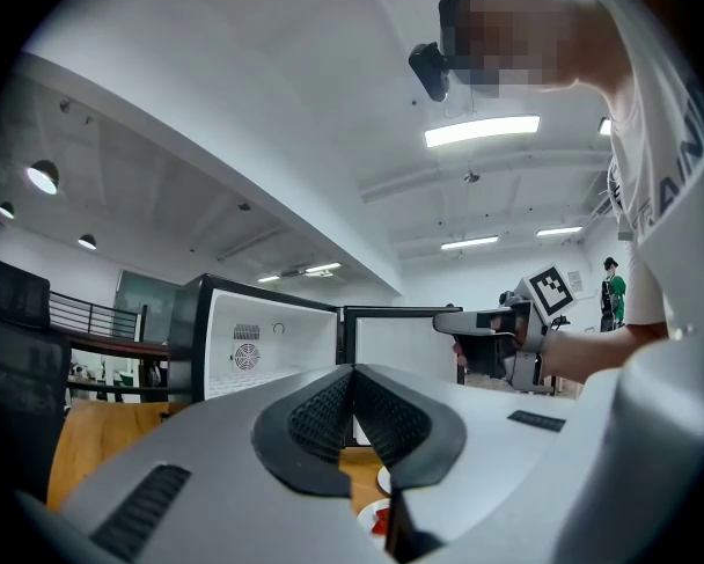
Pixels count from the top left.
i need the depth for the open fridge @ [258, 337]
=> Roughly 0.52 meters.
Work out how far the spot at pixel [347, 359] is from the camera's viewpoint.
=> Roughly 0.50 meters.
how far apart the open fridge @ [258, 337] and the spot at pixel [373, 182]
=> Roughly 2.99 meters.
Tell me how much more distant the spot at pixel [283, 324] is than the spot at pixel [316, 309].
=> Roughly 0.13 meters.
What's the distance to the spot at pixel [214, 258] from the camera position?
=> Roughly 3.97 meters.
